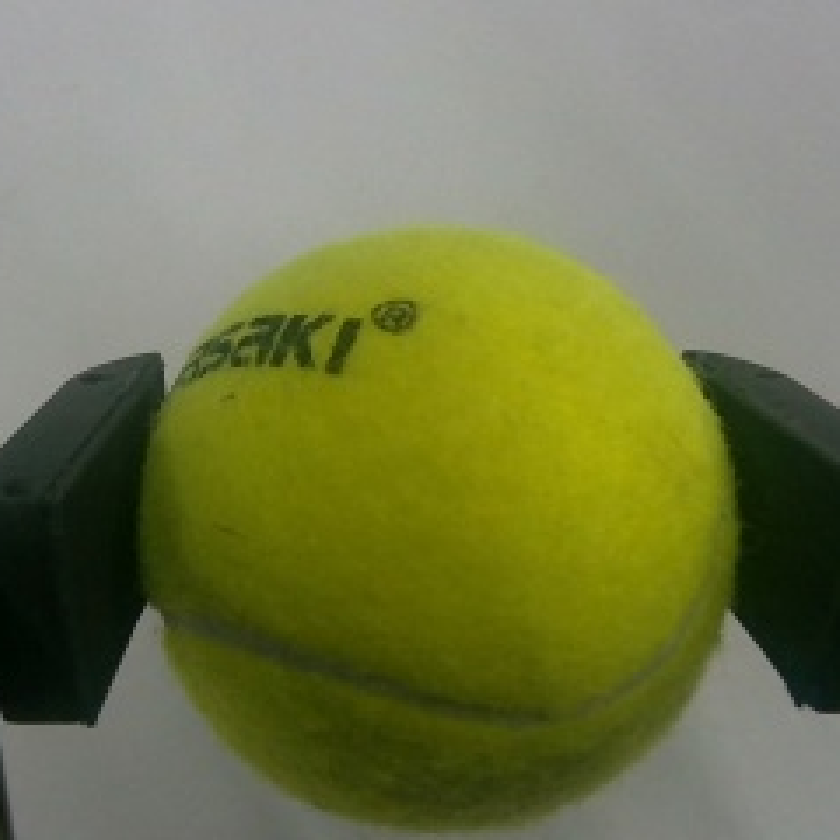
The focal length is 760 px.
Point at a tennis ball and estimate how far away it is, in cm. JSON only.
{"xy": [442, 533], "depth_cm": 6.6}
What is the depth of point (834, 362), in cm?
15.8
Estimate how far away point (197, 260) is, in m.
0.17
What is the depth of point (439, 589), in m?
0.07
